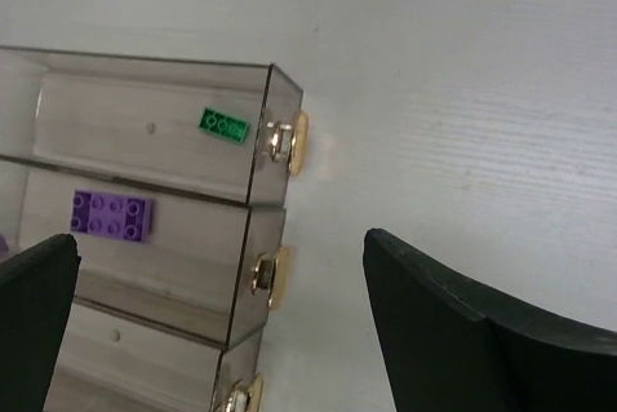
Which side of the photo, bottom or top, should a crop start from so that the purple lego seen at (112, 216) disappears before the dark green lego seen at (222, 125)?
bottom

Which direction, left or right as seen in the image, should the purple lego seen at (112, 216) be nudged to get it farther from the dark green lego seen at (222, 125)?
left

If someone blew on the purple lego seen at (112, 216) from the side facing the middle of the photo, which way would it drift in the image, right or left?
left

